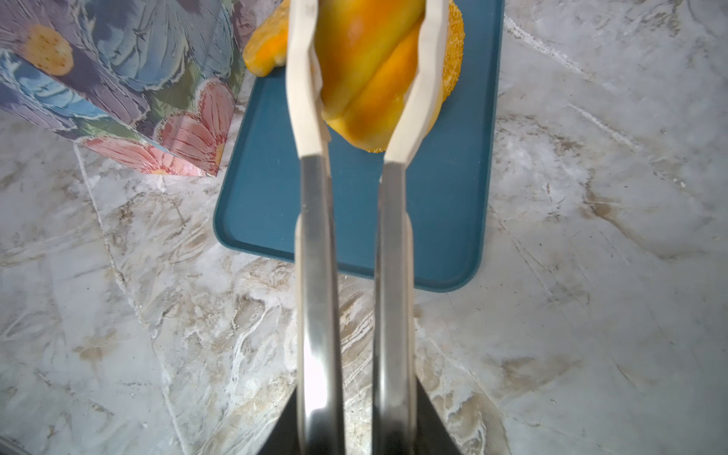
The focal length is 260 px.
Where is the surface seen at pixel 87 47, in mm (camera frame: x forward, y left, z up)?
(176, 187, 115)

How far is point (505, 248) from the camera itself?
223 millimetres

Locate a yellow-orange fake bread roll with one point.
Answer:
[366, 67]

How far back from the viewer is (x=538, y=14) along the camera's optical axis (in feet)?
0.898

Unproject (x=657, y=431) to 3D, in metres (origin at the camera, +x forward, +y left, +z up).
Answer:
(0.176, -0.207, -0.133)

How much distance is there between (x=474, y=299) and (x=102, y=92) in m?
0.327

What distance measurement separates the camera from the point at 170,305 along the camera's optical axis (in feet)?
0.899

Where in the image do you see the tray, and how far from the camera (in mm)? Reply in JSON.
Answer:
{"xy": [453, 216], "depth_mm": 235}

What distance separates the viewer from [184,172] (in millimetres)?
305

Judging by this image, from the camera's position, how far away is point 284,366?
0.772 ft

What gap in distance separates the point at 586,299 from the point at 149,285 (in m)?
0.424

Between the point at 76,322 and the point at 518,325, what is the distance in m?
0.463

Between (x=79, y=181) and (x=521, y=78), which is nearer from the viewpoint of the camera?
(x=521, y=78)

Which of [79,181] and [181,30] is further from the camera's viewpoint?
[79,181]

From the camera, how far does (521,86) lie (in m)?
0.257

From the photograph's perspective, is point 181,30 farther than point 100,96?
Yes

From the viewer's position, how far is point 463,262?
8.82 inches

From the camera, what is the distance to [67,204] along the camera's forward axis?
34.1 centimetres

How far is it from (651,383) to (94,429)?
1.606ft
